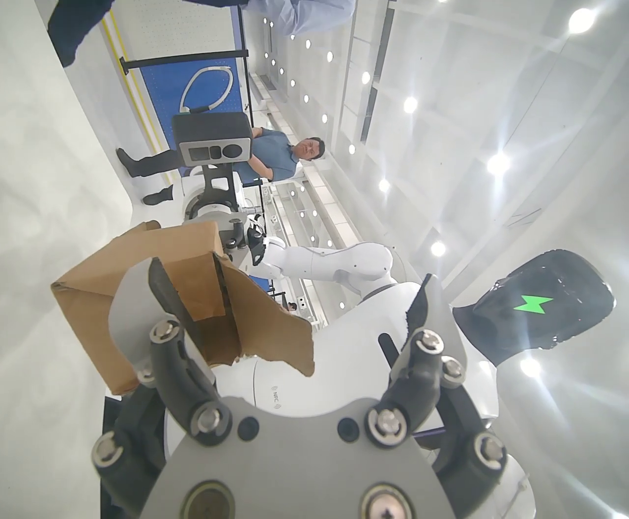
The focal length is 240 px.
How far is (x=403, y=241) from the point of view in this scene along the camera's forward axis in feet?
15.720

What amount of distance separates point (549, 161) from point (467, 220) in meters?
1.223

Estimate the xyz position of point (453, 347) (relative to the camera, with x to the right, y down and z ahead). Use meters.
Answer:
(0.057, 0.031, 0.085)

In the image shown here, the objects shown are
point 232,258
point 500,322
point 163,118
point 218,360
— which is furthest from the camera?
point 163,118

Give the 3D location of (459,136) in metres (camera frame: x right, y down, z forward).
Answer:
(2.285, -1.836, 3.255)

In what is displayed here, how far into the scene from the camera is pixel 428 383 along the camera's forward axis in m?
0.063

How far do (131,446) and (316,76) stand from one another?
708.6 cm

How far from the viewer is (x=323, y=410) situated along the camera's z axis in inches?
15.98

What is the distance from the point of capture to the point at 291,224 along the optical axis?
6.367 m

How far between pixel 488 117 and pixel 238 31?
313.9cm

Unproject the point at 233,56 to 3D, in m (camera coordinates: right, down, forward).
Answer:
(-0.653, -2.013, 2.179)

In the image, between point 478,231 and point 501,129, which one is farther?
point 478,231

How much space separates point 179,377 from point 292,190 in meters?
6.893

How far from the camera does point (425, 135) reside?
370.9cm

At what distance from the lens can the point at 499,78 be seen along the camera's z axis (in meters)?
2.607

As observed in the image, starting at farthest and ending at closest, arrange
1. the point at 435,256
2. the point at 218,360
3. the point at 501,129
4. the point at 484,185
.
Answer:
the point at 435,256 > the point at 484,185 > the point at 501,129 > the point at 218,360

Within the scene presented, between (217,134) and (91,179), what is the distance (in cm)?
35.6

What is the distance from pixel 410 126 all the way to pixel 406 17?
154.8 cm

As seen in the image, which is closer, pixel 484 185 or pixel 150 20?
pixel 150 20

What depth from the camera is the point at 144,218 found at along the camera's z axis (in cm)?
204.0

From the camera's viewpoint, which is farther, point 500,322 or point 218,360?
point 500,322

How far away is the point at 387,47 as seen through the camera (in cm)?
372.7

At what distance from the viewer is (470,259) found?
11.901ft
